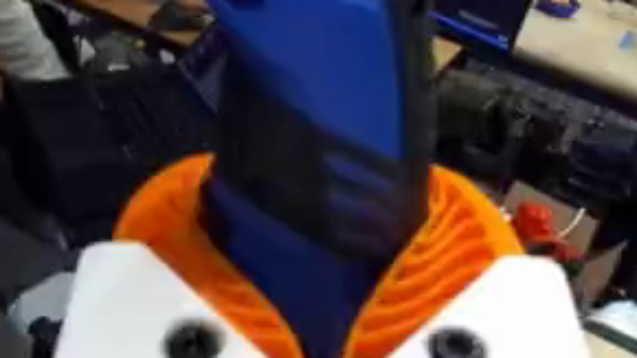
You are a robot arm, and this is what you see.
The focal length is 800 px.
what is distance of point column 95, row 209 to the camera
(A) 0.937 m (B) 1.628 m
A
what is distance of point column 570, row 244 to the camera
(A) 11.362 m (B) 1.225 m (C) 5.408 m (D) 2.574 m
B
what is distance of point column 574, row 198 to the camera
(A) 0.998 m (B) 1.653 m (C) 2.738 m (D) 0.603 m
C
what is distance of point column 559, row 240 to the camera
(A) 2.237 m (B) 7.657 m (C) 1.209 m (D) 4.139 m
C
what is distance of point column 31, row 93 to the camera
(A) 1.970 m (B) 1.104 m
B
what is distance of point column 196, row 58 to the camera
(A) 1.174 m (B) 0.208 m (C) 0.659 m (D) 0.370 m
A
